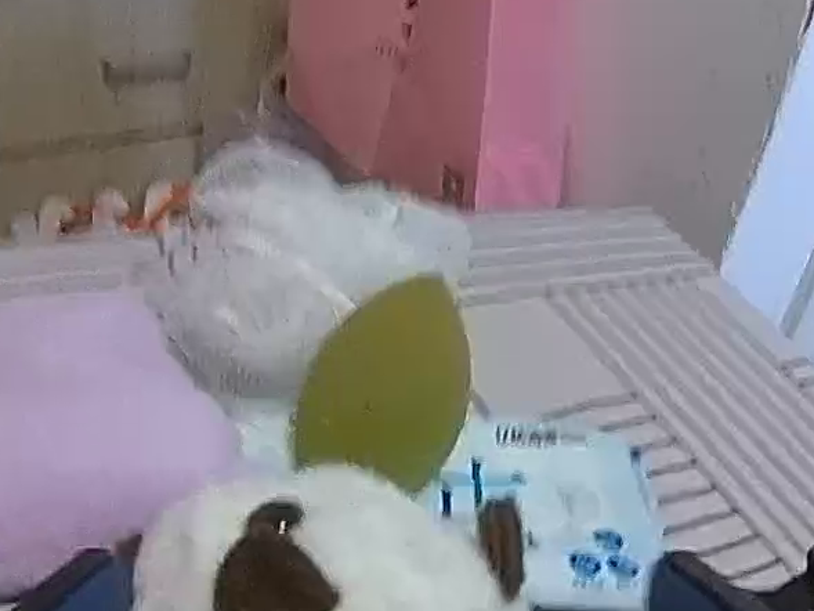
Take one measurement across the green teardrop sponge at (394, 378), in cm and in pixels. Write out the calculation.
Real size: about 4.1 cm
Endpoints: (313, 358), (471, 397)
Size in the image = sqrt((471 - 313)^2 + (397 - 358)^2) = 163 px
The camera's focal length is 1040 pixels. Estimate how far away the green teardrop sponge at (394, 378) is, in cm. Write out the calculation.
Distance = focal length * real size / size in the image = 1040 * 4.1 / 163 = 26.2 cm
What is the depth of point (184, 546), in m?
0.164
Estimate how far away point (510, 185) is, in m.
0.743
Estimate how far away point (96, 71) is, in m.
1.045
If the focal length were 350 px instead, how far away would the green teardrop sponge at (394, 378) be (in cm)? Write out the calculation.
Distance = focal length * real size / size in the image = 350 * 4.1 / 163 = 8.8 cm
